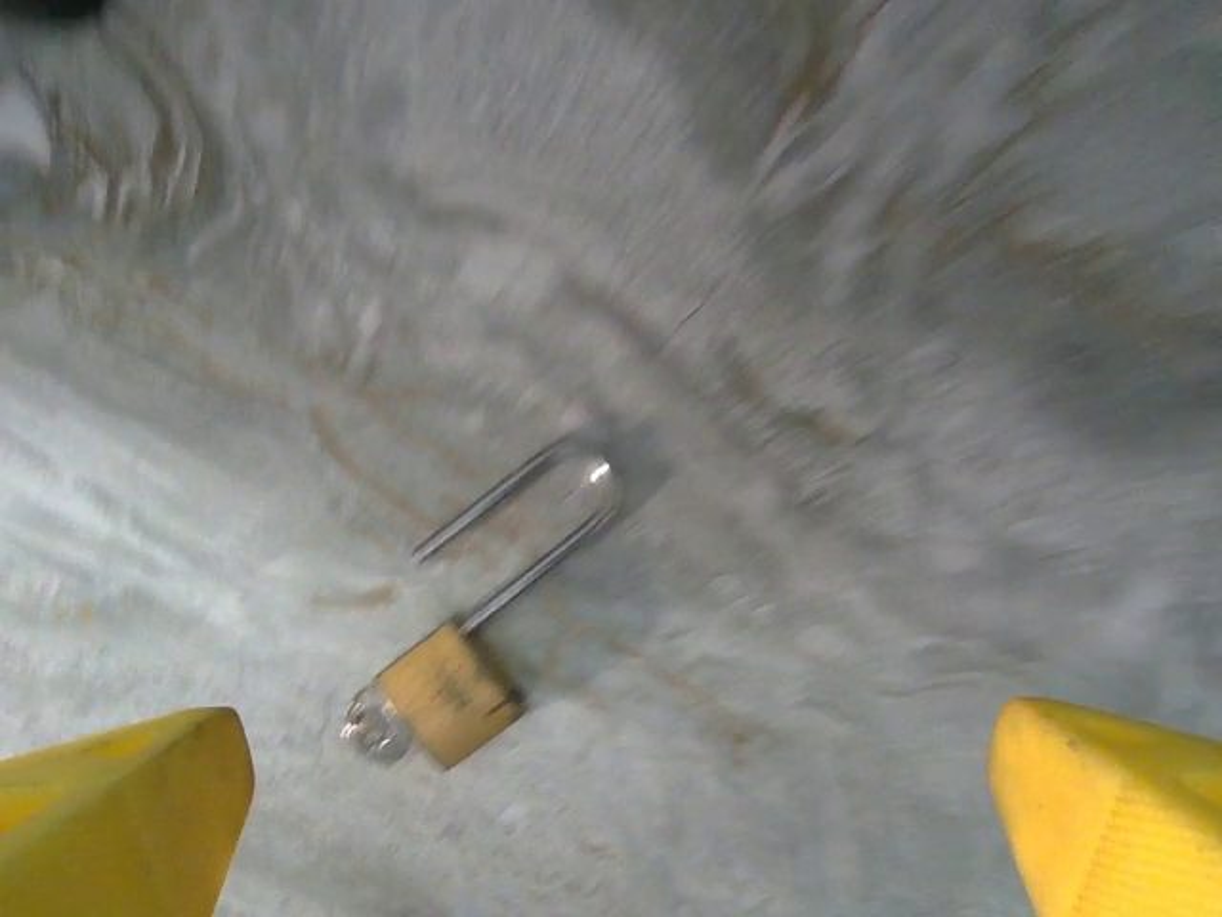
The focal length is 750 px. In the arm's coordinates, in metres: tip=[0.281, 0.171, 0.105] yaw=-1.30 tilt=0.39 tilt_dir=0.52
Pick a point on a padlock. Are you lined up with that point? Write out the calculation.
Padlock: pixel (443, 698)
Spot straight below the gripper: (657, 576)
Gap right in the image ≈ -0.051 m
Gap up in the image ≈ -0.027 m
Image right, in the arm's axes = (cos(yaw), sin(yaw)) = (cos(-1.30), sin(-1.30)) = (0.267, -0.964)
Image up, in the arm's axes = (-sin(yaw), cos(yaw)) = (0.964, 0.267)
Move = gap right × image right + gap up × image up = -0.051 × (0.267, -0.964) + (-0.027) × (0.964, 0.267) = (-0.040, 0.042) m
Target = tip + move = (0.281, 0.171) + (-0.040, 0.042) = (0.241, 0.213) m
Distance to move = √((-0.040)² + 0.042²) = 0.058 m
Lined up (within 0.02 m)? 0.058 ≥ 0.02, so no
